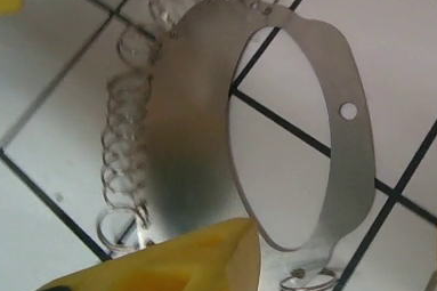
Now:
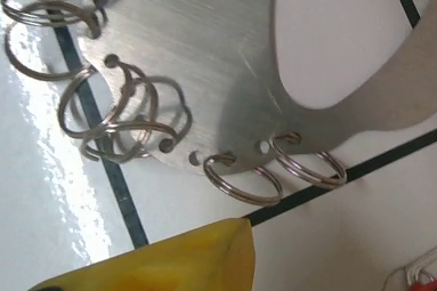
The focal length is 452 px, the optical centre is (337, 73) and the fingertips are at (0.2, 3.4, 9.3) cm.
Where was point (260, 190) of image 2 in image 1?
out of view
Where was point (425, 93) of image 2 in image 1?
[360, 188]
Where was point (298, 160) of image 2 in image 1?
[310, 284]
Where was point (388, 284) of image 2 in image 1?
out of view
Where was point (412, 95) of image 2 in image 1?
[353, 194]
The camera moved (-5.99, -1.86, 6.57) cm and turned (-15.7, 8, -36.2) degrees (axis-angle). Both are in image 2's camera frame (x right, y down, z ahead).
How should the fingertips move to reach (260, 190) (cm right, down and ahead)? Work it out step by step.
Match in image 1: out of view, so can't triangulate
Depth by eye ≈ 13.0 cm
Right of the camera = (x − centre x) × depth ÷ focal length = (260 − 337) × 13.0 ÷ 452 = -2.2 cm
Down from the camera = (y − centre y) × depth ÷ focal length = (190 − 73) × 13.0 ÷ 452 = 3.4 cm
Offset = (right, down, depth) − fingertips = (-2.2, 3.4, 13.0) − (0.2, 3.4, 9.3) = (-2.4, 0.0, 3.7) cm
Between the fingers? no
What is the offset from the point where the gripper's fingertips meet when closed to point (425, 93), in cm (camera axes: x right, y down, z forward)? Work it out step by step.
Match in image 1: (360, 188)
Lens distortion: small
With the camera's turn undone = (360, 188) rotated by (15.7, -8, 36.2) degrees = (267, 42)
Disparity in x = 267 − 425 = -158 px
Pixels from centre = 267 − 337 = -70 px
Depth = (focal length × move right − pixels from centre × move ahead) ÷ disparity = (452 × (-5.99) − (-70) × 6.57) ÷ (-158) = (-2707.48 − (-459.9)) ÷ (-158) = -2247.58 ÷ (-158) = 14.2 cm
Right of the camera = (x − centre x) × depth ÷ focal length = (425 − 337) × 14.2 ÷ 452 = 2.8 cm
Down from the camera = (y − centre y) × depth ÷ focal length = (93 − 73) × 14.2 ÷ 452 = 0.6 cm
Offset = (right, down, depth) − fingertips = (2.8, 0.6, 14.2) − (0.2, 3.4, 9.3) = (2.6, -2.8, 4.9) cm
Between the fingers? no
